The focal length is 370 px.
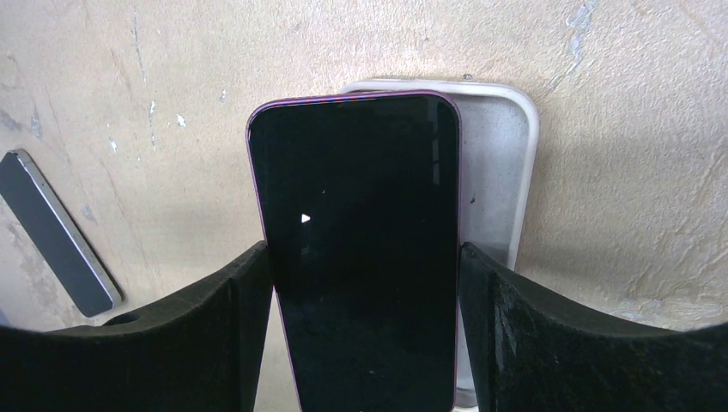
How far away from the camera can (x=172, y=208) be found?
9.16 inches

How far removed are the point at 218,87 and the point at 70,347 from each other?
6.17 inches

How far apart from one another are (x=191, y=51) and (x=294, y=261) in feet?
0.38

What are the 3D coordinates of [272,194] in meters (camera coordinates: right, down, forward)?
(-0.036, -0.007, 0.136)

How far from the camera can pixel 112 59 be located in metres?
0.20

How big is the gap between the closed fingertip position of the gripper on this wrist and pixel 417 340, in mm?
42

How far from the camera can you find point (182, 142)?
0.20 metres

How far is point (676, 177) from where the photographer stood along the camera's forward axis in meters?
0.11

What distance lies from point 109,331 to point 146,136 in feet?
0.63

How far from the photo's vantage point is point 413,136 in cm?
12.4

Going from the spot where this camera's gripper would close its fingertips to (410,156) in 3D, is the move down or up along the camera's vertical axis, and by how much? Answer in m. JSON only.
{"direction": "up", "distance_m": 0.034}

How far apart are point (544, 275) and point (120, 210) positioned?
0.27m

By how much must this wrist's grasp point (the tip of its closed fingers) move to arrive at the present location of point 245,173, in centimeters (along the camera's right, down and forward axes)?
(-6.4, -3.5, 4.4)

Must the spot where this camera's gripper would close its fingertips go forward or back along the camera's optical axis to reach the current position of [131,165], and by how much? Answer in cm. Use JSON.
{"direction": "forward", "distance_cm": 8.4}

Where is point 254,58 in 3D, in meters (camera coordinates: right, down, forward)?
(-0.051, -0.068, 0.163)

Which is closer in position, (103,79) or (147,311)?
(147,311)

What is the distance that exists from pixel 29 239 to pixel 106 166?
0.19 meters

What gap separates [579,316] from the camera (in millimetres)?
76

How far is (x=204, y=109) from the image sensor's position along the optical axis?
0.615 feet

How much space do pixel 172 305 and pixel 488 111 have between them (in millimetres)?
113

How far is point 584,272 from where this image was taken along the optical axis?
0.14 meters

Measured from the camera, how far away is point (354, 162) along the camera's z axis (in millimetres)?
129

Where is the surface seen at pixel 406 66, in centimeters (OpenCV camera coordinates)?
(1.3, -5.3, 13.6)

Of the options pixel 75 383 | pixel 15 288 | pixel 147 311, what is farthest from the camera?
pixel 15 288

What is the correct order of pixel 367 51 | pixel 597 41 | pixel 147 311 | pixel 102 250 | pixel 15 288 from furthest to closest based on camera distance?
pixel 15 288, pixel 102 250, pixel 367 51, pixel 597 41, pixel 147 311

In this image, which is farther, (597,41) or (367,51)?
(367,51)

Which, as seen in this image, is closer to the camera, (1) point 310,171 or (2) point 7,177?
(1) point 310,171
